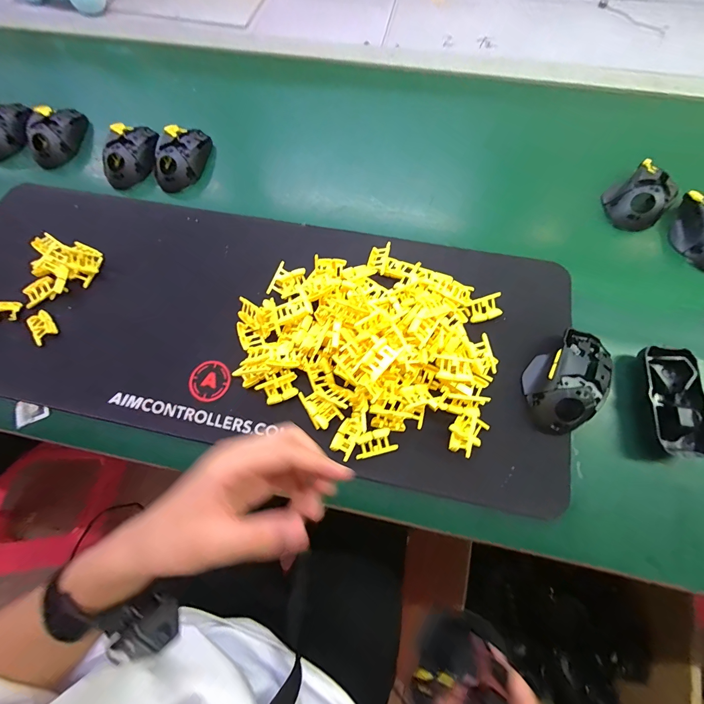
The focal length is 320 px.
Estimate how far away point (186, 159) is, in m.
0.467
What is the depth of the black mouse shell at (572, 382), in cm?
34.4
